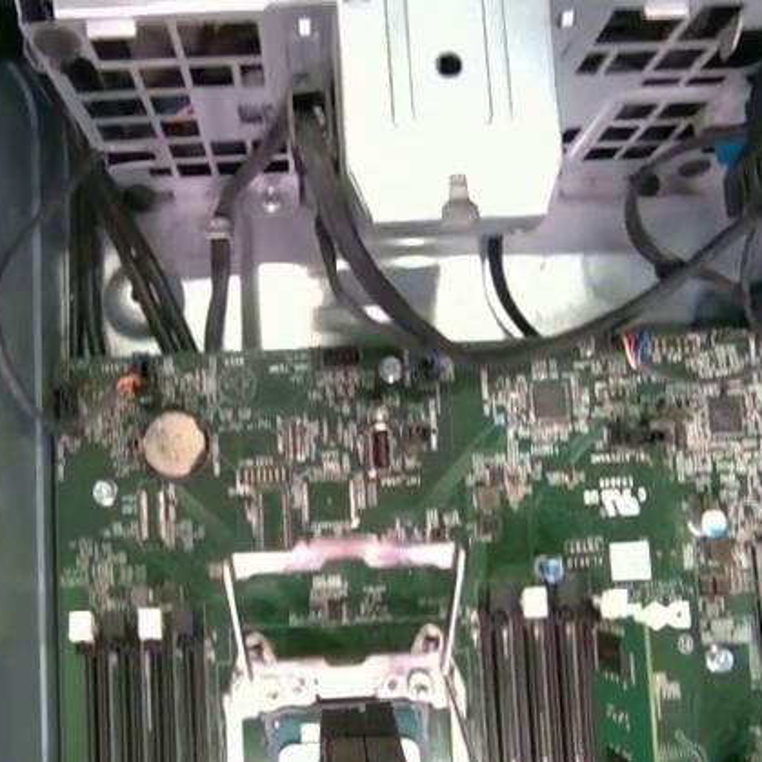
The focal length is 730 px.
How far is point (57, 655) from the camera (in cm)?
22.8
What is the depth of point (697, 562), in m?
0.233
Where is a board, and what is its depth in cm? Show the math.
Location: (517, 546)
Endpoints: (59, 600), (759, 600)
Size in pixels = 759 − 59 = 700 px
True size ≈ 22.6 cm
Distance = focal length × true size / size in pixels = 730 × 22.6 / 700 = 23.6 cm
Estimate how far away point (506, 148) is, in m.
0.159
